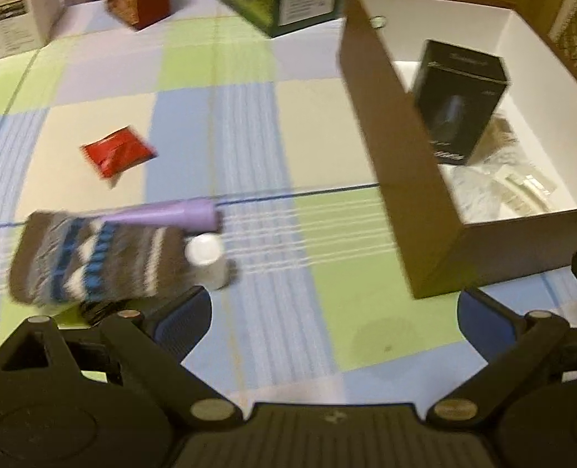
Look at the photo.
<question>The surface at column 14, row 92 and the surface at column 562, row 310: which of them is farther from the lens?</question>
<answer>the surface at column 14, row 92</answer>
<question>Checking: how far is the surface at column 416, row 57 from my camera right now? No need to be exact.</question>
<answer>51 centimetres</answer>
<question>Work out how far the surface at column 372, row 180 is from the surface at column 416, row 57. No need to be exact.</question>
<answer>23 centimetres</answer>
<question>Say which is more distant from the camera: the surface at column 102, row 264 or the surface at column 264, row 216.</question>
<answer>the surface at column 264, row 216</answer>
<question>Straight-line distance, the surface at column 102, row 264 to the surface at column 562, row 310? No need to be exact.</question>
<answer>40 centimetres</answer>
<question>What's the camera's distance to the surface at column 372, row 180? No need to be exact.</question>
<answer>41 centimetres</answer>
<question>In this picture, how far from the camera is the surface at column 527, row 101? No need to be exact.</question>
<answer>46 centimetres</answer>
